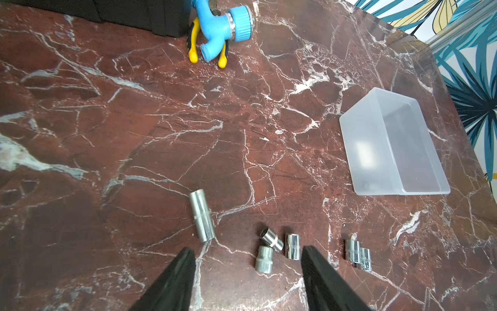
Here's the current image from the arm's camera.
For this image, determine the depth of the shiny chrome cylindrical socket @ x=202, y=218.
about 0.176 m
Is the shiny chrome cylindrical socket @ x=202, y=218 on the left or right of the gripper as seen in the photo?
left
Measured only along the gripper's pointing direction, how far away from the fingertips is the short socket @ x=264, y=257?
about 0.058 m
Sighting down the gripper, is the short socket @ x=264, y=257 within 0.045 m of that line? Write 1 for yes and 0 for no.
0
